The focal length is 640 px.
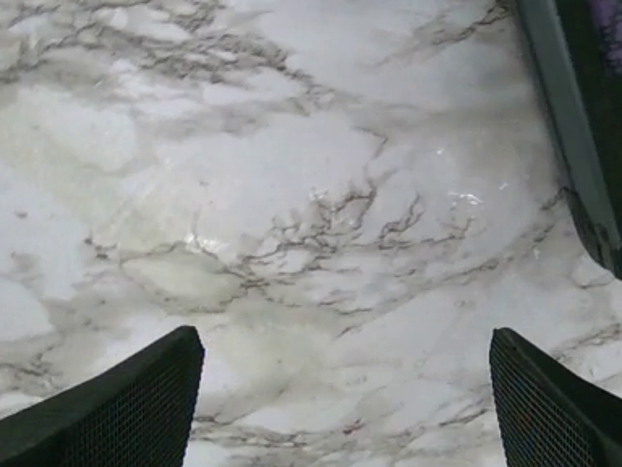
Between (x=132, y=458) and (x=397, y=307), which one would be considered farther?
(x=397, y=307)

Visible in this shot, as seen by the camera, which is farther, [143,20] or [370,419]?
[370,419]

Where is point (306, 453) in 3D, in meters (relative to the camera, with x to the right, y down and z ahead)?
(-0.002, 0.136, 0.389)

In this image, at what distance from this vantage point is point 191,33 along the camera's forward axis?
299 mm

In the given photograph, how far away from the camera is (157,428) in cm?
12.0

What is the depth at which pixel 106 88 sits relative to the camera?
0.306 metres

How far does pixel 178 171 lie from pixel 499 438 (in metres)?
0.257

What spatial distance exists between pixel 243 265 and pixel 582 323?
0.203 meters

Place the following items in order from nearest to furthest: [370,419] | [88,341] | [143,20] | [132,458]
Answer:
[132,458]
[143,20]
[88,341]
[370,419]

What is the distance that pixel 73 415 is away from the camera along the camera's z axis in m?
0.095

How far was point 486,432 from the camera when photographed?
39.1 centimetres

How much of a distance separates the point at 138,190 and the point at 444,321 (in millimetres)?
181

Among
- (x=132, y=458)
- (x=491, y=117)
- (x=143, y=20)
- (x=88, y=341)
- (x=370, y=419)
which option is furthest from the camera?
(x=370, y=419)

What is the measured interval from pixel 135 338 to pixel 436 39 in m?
0.222

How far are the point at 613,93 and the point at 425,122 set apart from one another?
0.090 m

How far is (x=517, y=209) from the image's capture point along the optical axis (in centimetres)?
33.8

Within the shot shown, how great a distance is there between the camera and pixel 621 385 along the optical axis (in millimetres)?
384

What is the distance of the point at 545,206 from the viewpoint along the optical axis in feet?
1.108

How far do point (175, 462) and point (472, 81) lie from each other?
0.245m

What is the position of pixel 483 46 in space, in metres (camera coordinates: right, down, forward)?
(0.084, -0.091, 0.306)

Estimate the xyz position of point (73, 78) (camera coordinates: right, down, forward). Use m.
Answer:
(-0.108, -0.071, 0.304)

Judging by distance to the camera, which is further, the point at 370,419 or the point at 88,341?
the point at 370,419

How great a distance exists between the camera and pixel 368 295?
352mm
